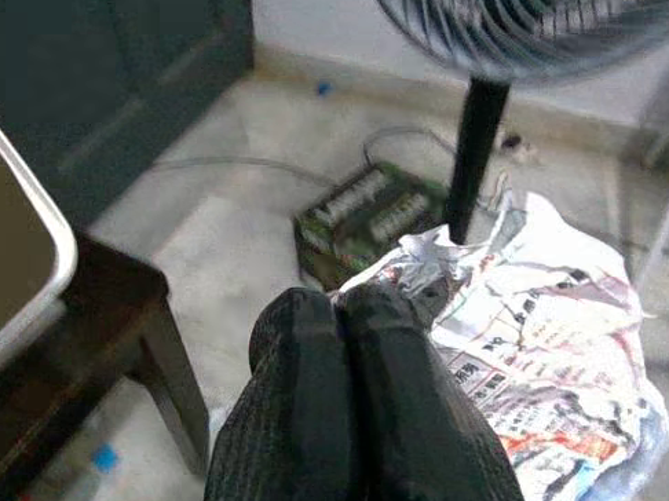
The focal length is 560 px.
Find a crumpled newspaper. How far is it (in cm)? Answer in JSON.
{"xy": [540, 320], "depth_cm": 11.4}
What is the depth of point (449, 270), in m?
0.11
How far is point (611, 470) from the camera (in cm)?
11.4
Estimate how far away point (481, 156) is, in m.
0.60
